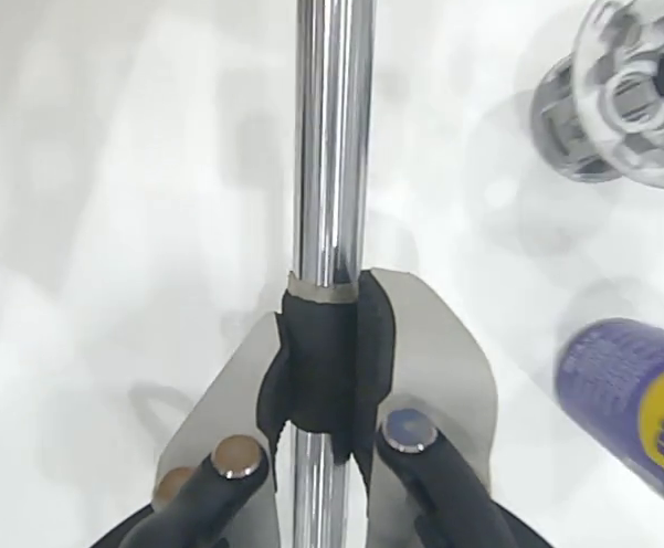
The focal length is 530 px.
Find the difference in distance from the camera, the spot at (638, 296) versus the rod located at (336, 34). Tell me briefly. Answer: Something like 88 mm.
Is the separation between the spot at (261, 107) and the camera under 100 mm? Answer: no
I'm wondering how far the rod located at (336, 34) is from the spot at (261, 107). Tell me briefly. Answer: Around 95 mm.
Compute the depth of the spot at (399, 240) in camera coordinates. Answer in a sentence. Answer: It's roughly 197 mm from the lens.
